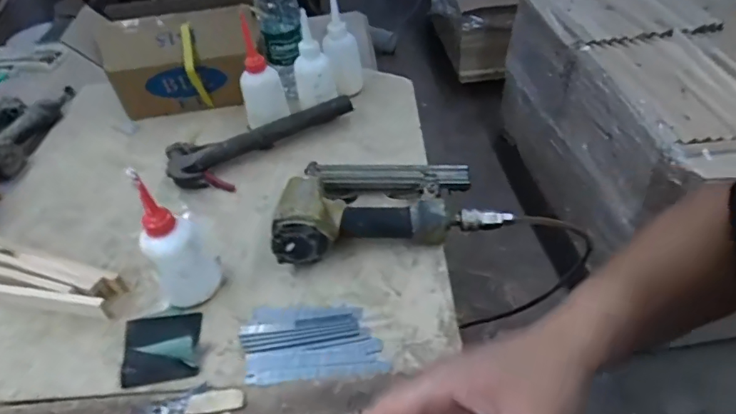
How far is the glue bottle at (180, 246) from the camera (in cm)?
49.0
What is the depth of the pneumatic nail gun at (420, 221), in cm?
57.6
